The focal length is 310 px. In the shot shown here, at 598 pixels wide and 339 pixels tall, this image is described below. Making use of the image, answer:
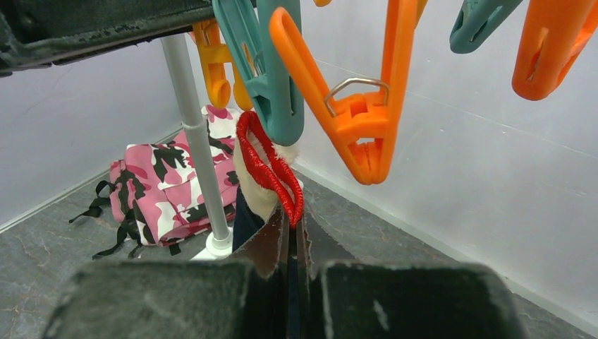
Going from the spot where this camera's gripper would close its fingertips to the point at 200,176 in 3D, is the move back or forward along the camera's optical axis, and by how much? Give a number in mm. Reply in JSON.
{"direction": "forward", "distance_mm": 236}

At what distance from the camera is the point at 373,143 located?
8.1 cm

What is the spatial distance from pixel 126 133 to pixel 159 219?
1.091 feet

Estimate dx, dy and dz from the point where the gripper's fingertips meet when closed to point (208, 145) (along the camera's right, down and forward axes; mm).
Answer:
(-104, -46, 211)

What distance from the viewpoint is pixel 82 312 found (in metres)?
0.030

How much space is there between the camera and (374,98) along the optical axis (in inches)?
3.07

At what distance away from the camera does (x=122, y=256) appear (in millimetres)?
500

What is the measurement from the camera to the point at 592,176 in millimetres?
354

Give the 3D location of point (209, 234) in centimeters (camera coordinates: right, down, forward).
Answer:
(-14.4, 10.6, 50.0)

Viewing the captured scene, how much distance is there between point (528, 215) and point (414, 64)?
0.265 m

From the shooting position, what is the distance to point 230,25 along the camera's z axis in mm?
90

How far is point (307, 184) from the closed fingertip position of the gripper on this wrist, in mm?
475

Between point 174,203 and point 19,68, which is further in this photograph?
point 174,203

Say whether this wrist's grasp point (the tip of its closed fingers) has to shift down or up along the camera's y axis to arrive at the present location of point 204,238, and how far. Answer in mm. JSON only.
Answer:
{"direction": "down", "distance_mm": 101}

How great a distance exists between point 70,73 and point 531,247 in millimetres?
849

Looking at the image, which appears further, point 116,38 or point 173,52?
point 173,52

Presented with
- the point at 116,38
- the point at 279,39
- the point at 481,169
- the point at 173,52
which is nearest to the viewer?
the point at 279,39

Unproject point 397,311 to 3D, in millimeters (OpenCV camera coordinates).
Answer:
(10, 14, 30)

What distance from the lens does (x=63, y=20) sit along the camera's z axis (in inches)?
3.32

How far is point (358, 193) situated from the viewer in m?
0.604

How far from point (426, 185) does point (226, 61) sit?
1.497ft

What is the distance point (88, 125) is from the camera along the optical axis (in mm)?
647

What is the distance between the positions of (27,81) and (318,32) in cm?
52.0

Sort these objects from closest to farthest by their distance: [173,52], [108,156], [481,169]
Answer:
[173,52]
[481,169]
[108,156]

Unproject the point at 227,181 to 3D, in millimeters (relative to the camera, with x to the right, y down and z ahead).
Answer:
(-132, 21, 576)

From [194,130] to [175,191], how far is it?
267mm
